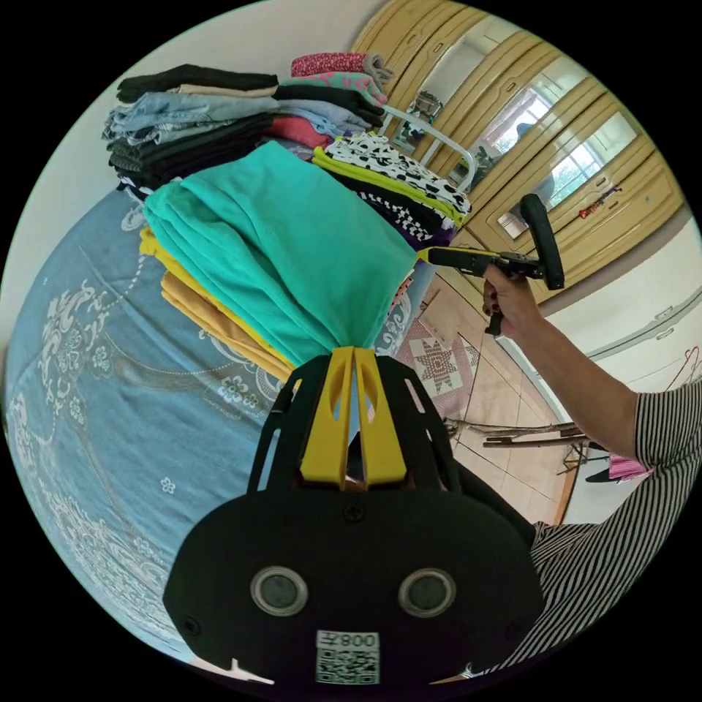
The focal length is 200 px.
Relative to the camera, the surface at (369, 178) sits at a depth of 15 inches.
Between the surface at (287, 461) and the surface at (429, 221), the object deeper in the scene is the surface at (429, 221).
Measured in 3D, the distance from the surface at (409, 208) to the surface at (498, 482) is 75 inches.
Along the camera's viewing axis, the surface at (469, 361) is 56 inches out.
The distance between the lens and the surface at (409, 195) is 15 inches.
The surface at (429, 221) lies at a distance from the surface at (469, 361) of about 51 inches.
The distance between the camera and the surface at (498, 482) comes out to 48 inches.
